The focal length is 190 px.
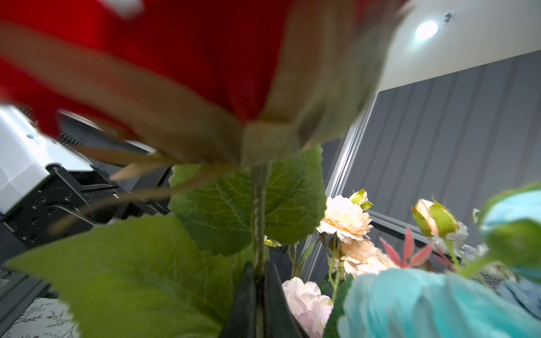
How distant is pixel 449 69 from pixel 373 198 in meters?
0.435

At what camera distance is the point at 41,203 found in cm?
16.8

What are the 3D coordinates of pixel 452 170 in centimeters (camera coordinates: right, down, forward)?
(50.9, 1.5, 50.1)

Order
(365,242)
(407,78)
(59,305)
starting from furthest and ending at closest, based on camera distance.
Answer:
(407,78) > (59,305) > (365,242)

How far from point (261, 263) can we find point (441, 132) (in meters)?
0.723

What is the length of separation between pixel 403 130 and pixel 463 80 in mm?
186

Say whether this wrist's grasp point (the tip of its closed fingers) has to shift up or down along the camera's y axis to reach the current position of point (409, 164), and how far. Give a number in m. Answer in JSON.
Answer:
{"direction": "up", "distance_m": 0.050}

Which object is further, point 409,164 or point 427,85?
point 427,85

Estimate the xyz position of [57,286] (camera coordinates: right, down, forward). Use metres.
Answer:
(-0.071, 0.040, 0.066)

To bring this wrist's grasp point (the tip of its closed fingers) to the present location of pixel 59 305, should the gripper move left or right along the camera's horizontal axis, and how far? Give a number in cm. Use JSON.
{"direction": "left", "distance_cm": 43.4}

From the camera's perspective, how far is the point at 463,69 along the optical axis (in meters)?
0.564

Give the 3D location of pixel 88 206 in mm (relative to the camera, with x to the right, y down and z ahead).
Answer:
(-155, 35, 171)

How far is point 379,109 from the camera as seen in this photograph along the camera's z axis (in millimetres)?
768

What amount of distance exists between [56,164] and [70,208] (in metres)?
0.046

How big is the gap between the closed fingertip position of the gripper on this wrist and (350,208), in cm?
19.9

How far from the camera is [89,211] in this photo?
0.561ft

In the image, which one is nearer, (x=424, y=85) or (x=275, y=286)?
(x=275, y=286)

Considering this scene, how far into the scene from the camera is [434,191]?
516 mm

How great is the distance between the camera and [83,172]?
204 mm

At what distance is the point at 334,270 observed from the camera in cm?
26.3

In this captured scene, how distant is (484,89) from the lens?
1.665ft

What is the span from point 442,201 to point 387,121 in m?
0.328

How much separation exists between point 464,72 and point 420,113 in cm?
13.8

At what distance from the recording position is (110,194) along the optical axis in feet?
0.689

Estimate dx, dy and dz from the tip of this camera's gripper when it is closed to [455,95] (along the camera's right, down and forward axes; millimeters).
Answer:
(576, -240, 463)

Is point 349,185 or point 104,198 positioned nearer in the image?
point 104,198

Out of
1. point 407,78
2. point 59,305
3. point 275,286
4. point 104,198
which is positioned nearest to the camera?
point 275,286
